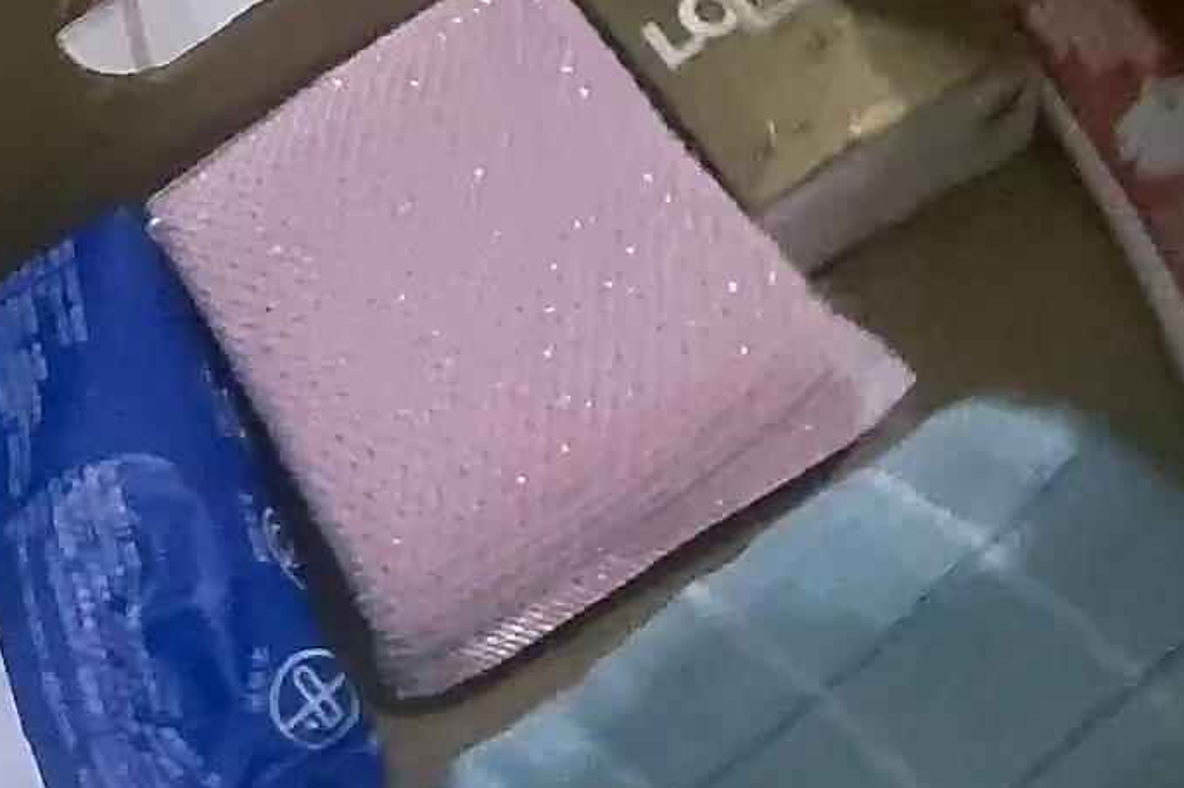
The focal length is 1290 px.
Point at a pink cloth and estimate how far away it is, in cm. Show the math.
Location: (519, 353)
Edge pixels: (280, 454), (710, 180)
Span in the image = √((710 - 280)² + (454 - 180)²) = 510 px
Actual span ≈ 7.6 cm
Depth = focal length × actual span / span in the image = 1290 × 7.6 / 510 = 19.2 cm
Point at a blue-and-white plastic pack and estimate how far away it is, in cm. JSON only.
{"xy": [87, 681], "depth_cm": 16.7}
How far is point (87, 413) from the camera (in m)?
0.184
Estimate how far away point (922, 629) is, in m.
0.156
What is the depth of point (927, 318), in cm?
18.6
